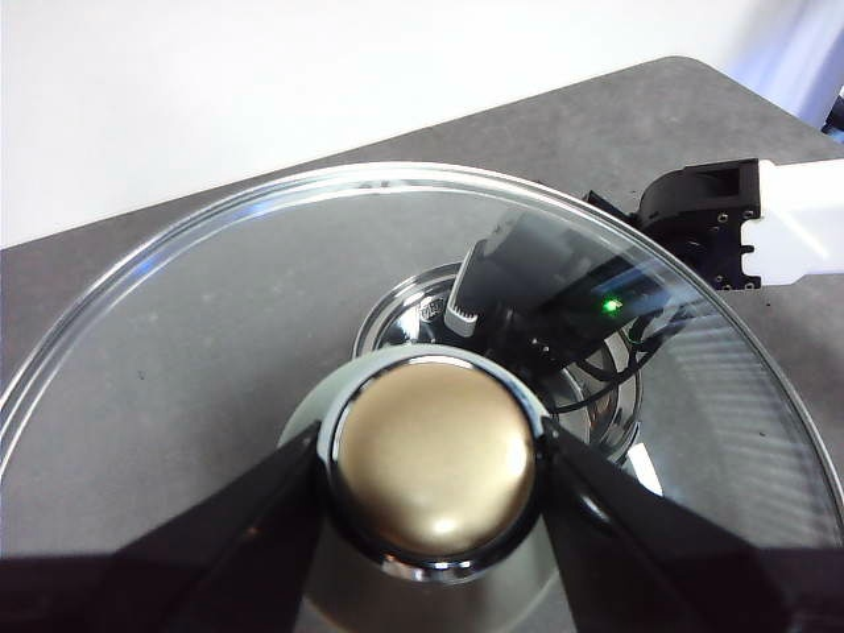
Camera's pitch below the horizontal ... 48°
